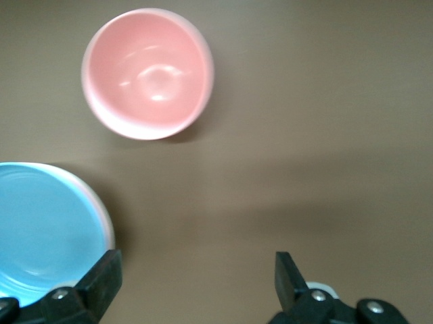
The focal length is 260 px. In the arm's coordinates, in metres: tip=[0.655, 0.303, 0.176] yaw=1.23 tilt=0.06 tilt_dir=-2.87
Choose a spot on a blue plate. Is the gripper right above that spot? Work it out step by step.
Blue plate: at (41, 229)
Spot straight below the gripper: (213, 199)
Offset right in the image ≈ -0.227 m
Offset up in the image ≈ -0.036 m
Image right, in the arm's axes = (cos(yaw), sin(yaw)) = (cos(1.23), sin(1.23)) = (0.334, 0.942)
Image up, in the arm's axes = (-sin(yaw), cos(yaw)) = (-0.942, 0.334)
Move = offset right × image right + offset up × image up = -0.227 × (0.334, 0.942) + (-0.036) × (-0.942, 0.334) = (-0.042, -0.226) m
Target = tip + move = (0.655, 0.303) + (-0.042, -0.226) = (0.613, 0.077) m
Length of the move = √((-0.042)² + (-0.226)²) = 0.230 m
Lined up (within 0.02 m)? 0.230 ≥ 0.02, so no
